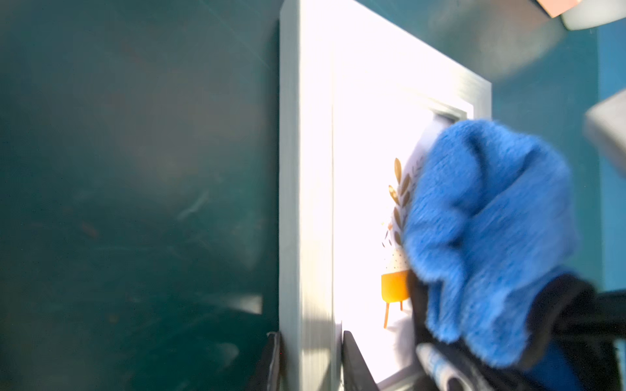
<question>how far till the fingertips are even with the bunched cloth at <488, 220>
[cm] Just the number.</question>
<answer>1.7</answer>
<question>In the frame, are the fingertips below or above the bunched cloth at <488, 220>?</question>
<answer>below</answer>
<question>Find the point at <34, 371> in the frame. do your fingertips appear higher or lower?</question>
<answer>higher</answer>
